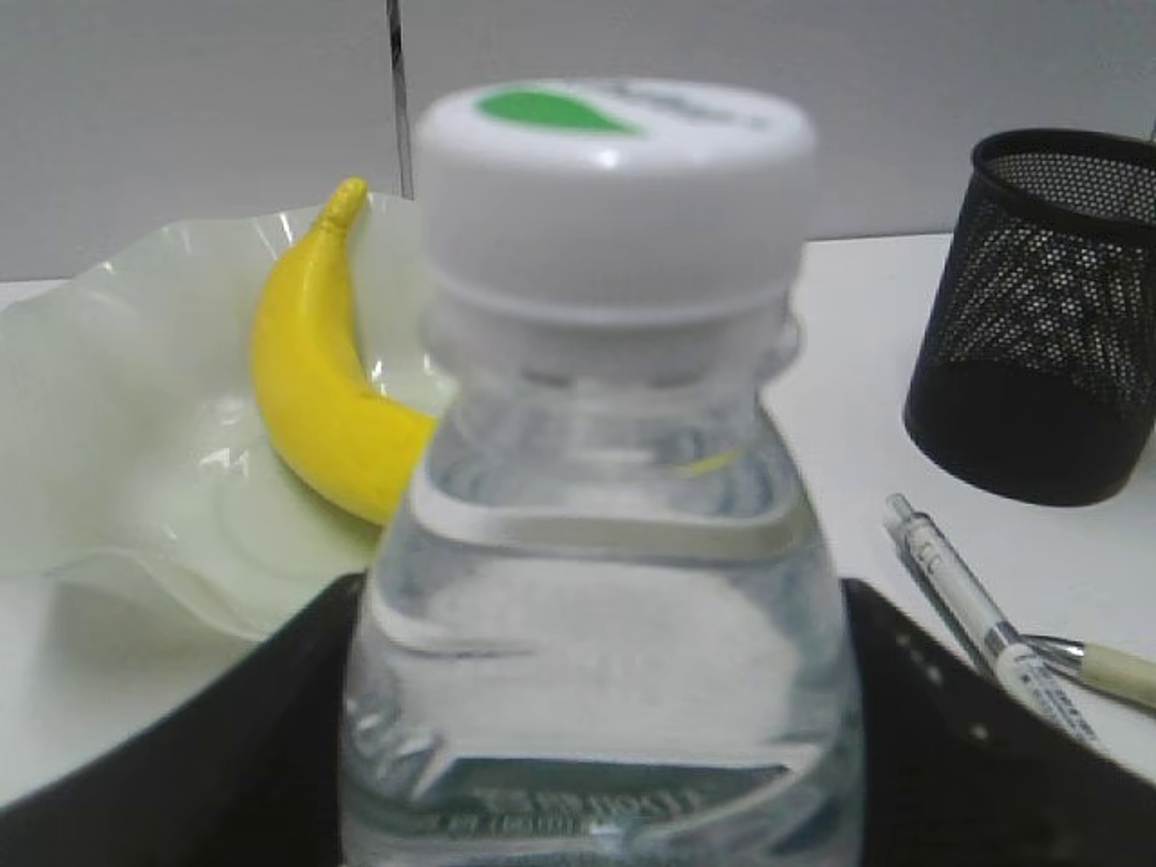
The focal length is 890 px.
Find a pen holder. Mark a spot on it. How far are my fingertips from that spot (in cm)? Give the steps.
Where the fingertips would meet: pixel (598, 663), depth: about 12.0 cm
Pen holder: pixel (1034, 383), depth: about 27.8 cm
Ahead = object depth - fingertip depth = 27.8 - 12.0 = 15.8 cm
Right of the fingertips: about 13.9 cm
Down from the fingertips: about -4.1 cm
Total distance = sqrt(ahead^2 + right^2 + down^2) = sqrt(15.8^2 + 13.9^2 + (-4.1)^2) = 21.4 cm
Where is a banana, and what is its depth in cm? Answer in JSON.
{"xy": [351, 441], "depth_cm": 25.3}
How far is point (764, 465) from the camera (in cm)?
30.0
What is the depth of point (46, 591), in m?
0.25
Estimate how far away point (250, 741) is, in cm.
7.8
